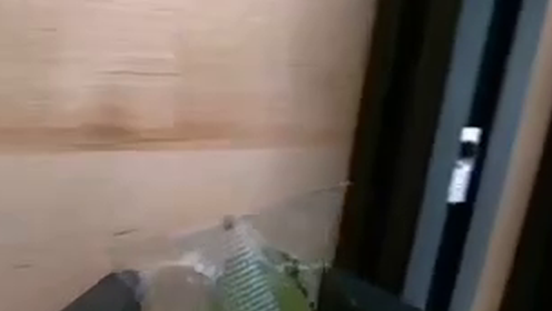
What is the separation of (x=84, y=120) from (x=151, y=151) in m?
0.013

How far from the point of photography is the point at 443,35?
4.17 inches

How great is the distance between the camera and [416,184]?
0.364 feet

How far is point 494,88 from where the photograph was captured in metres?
0.112

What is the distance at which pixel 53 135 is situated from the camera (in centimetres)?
8.8

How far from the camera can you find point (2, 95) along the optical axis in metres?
0.083

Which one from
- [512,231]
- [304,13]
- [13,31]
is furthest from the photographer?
[512,231]

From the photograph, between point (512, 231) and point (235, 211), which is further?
point (512, 231)

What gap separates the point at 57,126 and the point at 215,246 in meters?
0.036

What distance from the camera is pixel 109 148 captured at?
0.304ft

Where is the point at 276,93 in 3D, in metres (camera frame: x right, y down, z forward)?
(0.000, -0.011, 0.105)

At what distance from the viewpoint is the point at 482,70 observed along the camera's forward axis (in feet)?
0.369

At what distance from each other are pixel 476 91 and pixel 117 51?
6.4 cm

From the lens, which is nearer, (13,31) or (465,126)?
(13,31)

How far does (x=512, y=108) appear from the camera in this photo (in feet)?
0.376

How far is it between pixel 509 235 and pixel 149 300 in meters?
0.086

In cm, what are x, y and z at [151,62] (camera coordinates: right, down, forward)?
(-2.0, -1.5, 9.3)

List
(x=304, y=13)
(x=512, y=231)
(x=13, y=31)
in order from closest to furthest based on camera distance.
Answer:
(x=13, y=31) → (x=304, y=13) → (x=512, y=231)

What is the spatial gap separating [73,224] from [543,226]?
0.106m

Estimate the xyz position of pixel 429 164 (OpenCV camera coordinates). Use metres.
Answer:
(0.026, 0.002, 0.109)

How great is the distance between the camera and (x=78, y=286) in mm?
95

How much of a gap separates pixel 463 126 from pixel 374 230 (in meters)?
0.025

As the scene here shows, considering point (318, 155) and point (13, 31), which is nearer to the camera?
point (13, 31)
